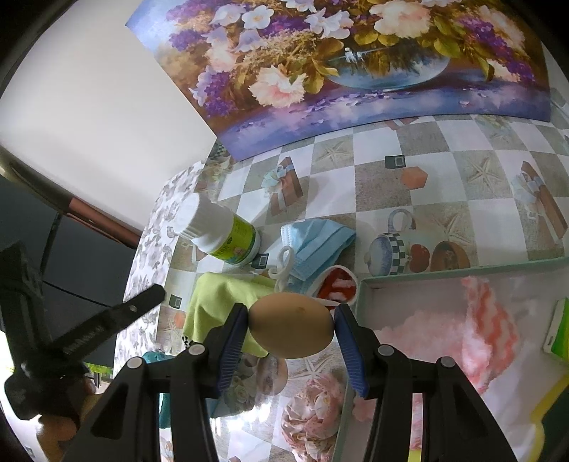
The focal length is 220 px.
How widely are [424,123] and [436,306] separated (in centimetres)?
22.9

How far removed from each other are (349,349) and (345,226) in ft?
0.46

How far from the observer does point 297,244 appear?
0.643ft

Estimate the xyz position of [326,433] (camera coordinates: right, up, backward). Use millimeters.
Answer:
(31, -147, -127)

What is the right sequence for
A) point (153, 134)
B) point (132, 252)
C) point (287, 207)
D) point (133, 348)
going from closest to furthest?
1. point (287, 207)
2. point (133, 348)
3. point (153, 134)
4. point (132, 252)

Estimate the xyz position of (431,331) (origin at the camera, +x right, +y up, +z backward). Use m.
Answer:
(0.103, -0.059, -0.125)

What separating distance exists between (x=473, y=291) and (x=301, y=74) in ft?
0.99

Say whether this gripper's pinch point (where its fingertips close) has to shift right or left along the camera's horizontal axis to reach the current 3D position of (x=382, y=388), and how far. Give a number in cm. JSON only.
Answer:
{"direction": "right", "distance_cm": 3.2}

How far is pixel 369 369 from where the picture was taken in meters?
0.07

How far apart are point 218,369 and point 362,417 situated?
13.9 centimetres

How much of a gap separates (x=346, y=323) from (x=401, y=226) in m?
0.14

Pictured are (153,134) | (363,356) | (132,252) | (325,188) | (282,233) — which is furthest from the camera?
(132,252)

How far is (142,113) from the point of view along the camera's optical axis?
37.3cm

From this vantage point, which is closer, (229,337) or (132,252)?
(229,337)

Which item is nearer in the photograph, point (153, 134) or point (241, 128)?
point (241, 128)

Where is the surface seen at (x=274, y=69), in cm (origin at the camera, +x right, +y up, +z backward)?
(-1.9, 24.6, -22.0)

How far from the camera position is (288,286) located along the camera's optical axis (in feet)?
0.60

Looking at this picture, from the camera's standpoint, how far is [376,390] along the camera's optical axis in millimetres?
60

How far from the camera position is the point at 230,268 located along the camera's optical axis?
0.29m

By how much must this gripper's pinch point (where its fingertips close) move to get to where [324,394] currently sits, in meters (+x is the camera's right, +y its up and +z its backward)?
(0.028, -0.082, -0.020)

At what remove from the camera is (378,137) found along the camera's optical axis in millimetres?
239

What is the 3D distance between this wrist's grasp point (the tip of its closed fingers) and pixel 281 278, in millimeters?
51

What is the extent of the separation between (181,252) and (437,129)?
1.412 ft

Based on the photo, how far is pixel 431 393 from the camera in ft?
0.18

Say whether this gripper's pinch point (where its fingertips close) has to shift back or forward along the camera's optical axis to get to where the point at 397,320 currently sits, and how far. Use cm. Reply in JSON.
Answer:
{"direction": "forward", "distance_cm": 3.0}

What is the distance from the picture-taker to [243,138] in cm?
33.8

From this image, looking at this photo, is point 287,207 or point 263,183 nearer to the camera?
point 287,207
